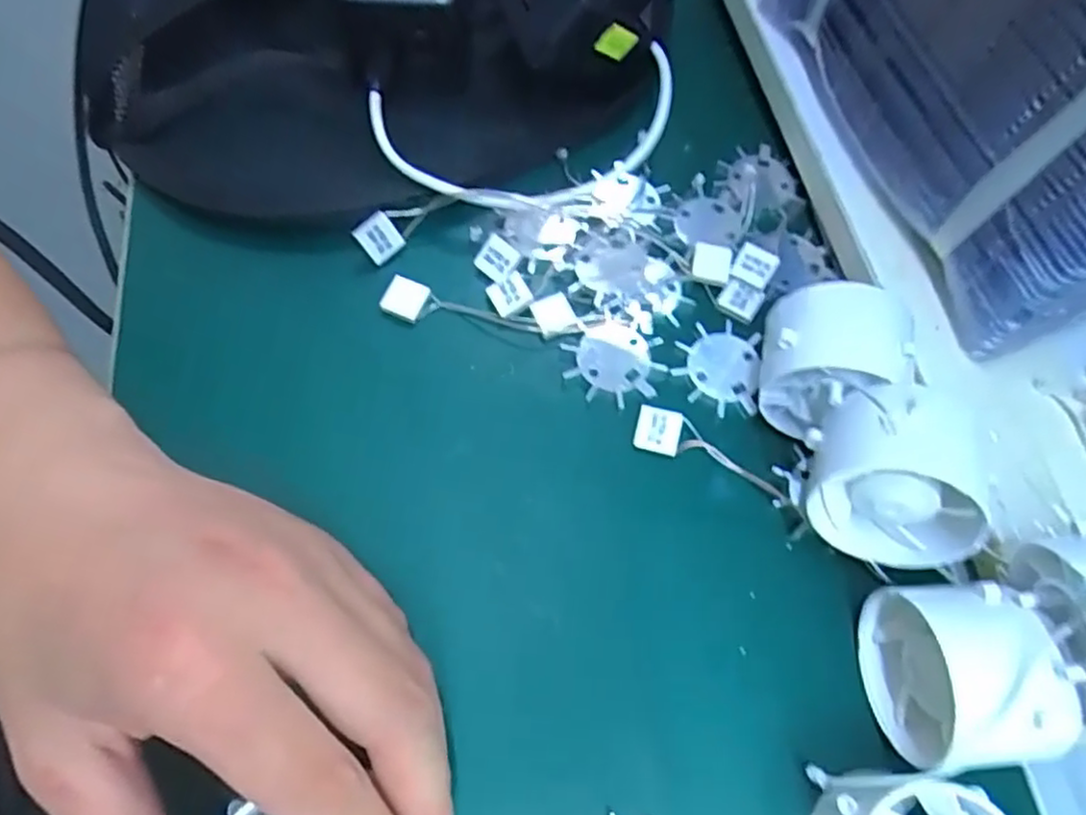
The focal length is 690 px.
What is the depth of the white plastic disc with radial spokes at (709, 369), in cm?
27.2
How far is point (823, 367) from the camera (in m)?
0.225
